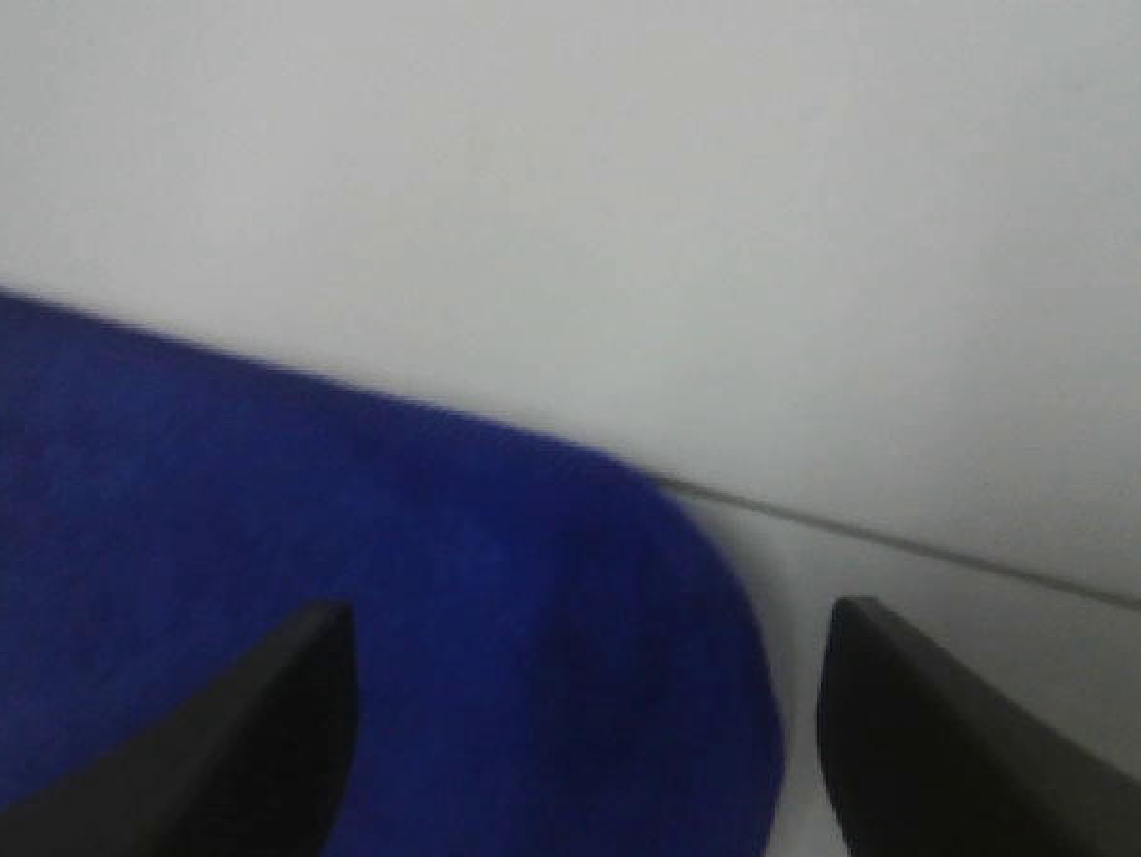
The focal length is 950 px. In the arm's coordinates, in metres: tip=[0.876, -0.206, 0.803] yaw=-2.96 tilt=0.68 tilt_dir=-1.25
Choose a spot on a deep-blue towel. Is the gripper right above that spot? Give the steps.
Deep-blue towel: pixel (571, 725)
Going straight down, the gripper lands at: (615, 689)
Error right in the picture ≈ -0.009 m
Error up in the picture ≈ -0.007 m
Picture right, in the arm's axes = (cos(yaw), sin(yaw)) = (cos(-2.96), sin(-2.96)) = (-0.984, -0.181)
Picture up, in the arm's axes = (-sin(yaw), cos(yaw)) = (0.181, -0.984)
Move = error right × picture right + error up × picture up = -0.009 × (-0.984, -0.181) + (-0.007) × (0.181, -0.984) = (0.008, 0.009) m
Target = tip + move = (0.876, -0.206) + (0.008, 0.009) = (0.884, -0.197) m
Distance to move = √(0.008² + 0.009²) = 0.012 m
Lined up (within 0.02 m)? 0.012 < 0.02, so yes
